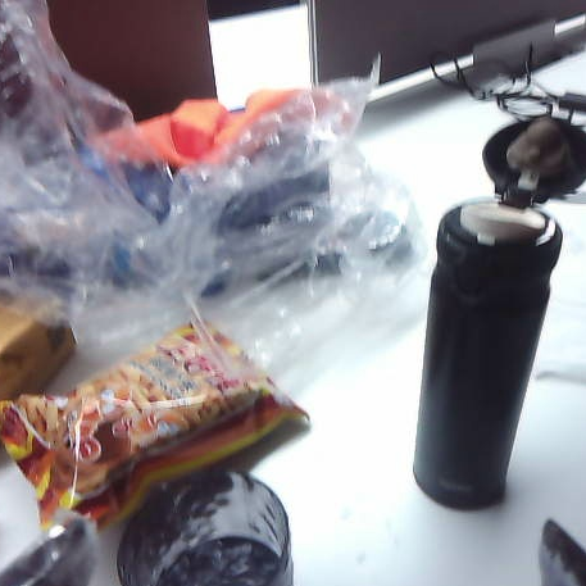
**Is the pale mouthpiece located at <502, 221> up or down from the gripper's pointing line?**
Down

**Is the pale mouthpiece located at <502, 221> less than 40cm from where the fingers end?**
Yes

